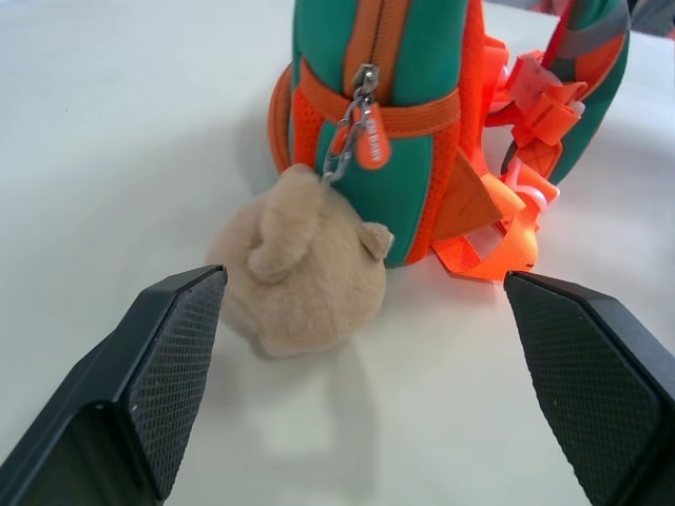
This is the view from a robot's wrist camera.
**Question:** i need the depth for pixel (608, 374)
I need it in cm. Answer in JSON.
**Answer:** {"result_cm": 6.7}

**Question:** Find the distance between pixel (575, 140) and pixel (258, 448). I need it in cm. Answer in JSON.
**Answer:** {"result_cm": 22.8}

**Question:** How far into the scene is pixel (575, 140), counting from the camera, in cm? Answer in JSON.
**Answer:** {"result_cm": 23.3}

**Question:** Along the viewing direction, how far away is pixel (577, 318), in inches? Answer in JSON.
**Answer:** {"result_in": 2.9}

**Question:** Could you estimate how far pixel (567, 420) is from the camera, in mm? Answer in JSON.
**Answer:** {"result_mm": 78}

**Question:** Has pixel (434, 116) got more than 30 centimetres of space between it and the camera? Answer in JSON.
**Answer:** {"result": false}

